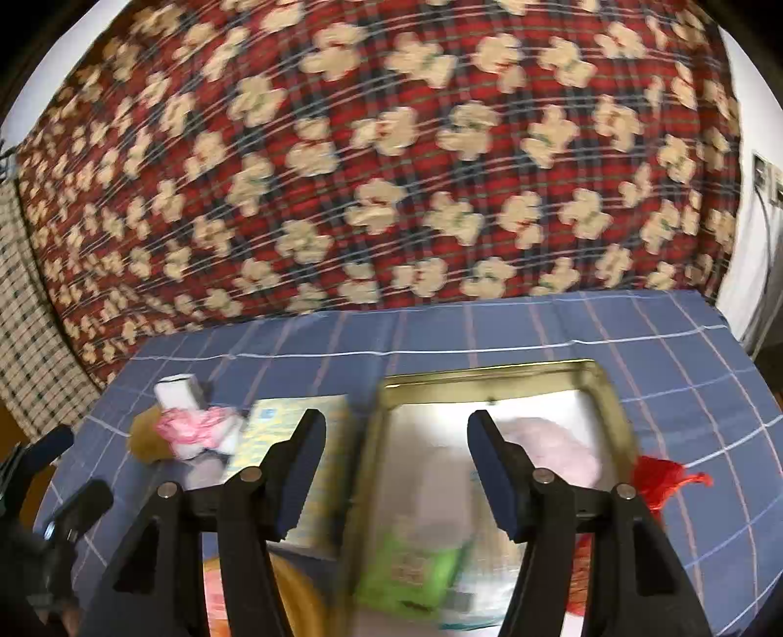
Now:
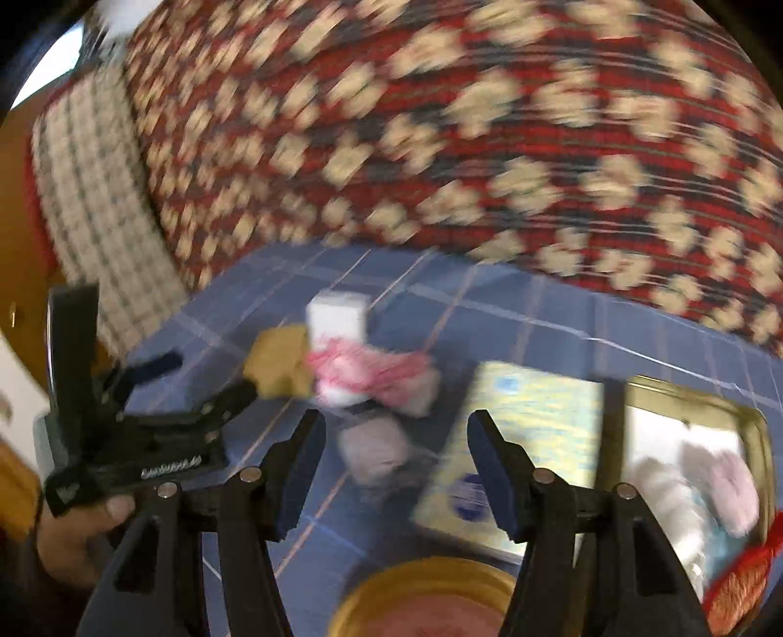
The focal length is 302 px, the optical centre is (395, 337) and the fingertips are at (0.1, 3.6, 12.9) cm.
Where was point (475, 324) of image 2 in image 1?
[285, 369]
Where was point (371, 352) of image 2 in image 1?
[197, 411]
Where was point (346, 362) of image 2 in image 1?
[179, 423]
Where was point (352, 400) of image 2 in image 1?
[194, 451]
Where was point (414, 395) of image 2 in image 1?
[225, 437]
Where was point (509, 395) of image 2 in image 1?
[267, 422]
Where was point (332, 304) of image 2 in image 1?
[168, 382]
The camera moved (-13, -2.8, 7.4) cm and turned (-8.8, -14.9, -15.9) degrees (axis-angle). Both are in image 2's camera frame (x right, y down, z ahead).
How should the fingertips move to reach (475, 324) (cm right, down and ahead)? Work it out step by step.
In image 1: (285, 369)
Lens distortion: too large to triangulate
Depth ~ 32.1 cm
Right of the camera ~ 8.7 cm
Down from the camera ~ -1.5 cm
From the fingertips = (right, down, depth) - fingertips = (8.7, -1.5, 32.1) - (0.1, 3.6, 12.9) = (8.6, -5.1, 19.2) cm
Between the fingers? no
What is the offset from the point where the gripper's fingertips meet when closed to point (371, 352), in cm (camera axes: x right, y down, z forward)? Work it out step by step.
In image 1: (197, 411)
Lens distortion: too large to triangulate
Depth ~ 24.6 cm
Right of the camera = (x - centre x) * depth / focal length = (371 - 395) * 24.6 / 302 = -2.0 cm
Down from the camera = (y - centre y) * depth / focal length = (352 - 337) * 24.6 / 302 = 1.2 cm
From the fingertips = (right, down, depth) - fingertips = (-2.0, 1.2, 24.6) - (0.1, 3.6, 12.9) = (-2.1, -2.4, 11.7) cm
Between the fingers? no
